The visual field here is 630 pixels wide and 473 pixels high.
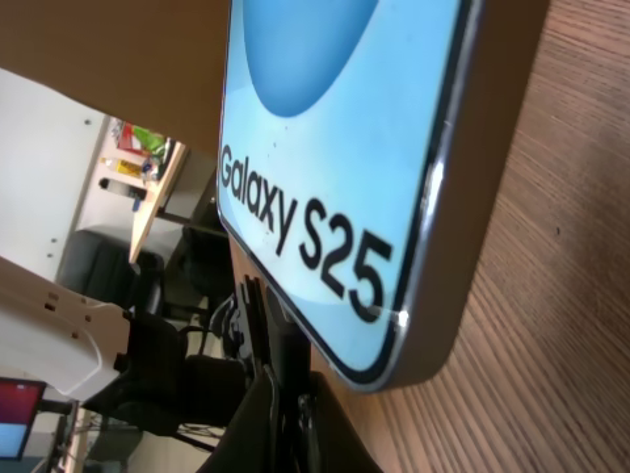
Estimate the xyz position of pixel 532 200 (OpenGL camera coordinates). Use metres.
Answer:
(0.120, 0.020, -0.242)

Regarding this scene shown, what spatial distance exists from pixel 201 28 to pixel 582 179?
0.657 meters

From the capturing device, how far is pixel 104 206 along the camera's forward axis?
253.3cm

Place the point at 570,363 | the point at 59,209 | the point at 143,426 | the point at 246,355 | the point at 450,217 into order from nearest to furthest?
the point at 450,217, the point at 570,363, the point at 143,426, the point at 246,355, the point at 59,209

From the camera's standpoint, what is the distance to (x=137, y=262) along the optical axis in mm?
2545

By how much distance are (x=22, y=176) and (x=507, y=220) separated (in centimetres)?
273.3

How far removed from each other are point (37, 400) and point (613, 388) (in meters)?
1.670

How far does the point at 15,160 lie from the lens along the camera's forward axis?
225.9 cm

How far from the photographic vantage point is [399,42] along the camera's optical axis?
0.120 feet

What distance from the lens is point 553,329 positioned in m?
0.214

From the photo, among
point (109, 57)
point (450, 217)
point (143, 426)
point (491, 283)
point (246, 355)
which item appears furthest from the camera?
point (109, 57)

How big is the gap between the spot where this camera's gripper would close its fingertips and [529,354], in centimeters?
17.1

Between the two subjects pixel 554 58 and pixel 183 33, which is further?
pixel 183 33

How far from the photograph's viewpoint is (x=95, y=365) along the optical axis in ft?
0.996

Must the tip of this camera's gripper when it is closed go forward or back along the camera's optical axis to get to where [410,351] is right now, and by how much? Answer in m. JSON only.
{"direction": "back", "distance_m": 0.055}

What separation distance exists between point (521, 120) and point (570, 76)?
32mm

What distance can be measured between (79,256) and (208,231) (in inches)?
33.14

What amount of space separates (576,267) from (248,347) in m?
0.309

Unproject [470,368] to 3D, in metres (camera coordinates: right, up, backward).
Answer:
(0.088, -0.075, -0.246)

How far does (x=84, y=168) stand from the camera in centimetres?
239.4

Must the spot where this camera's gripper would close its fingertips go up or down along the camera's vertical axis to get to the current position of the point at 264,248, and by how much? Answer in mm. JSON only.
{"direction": "up", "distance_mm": 33}

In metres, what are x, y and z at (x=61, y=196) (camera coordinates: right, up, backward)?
(-1.502, 0.236, -2.428)

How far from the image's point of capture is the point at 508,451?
21.5cm

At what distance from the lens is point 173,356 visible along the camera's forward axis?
1.208 feet

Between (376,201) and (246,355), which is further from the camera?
(246,355)

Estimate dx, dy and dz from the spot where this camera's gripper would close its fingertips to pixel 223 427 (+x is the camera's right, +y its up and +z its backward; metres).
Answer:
(-0.078, -0.139, -0.288)
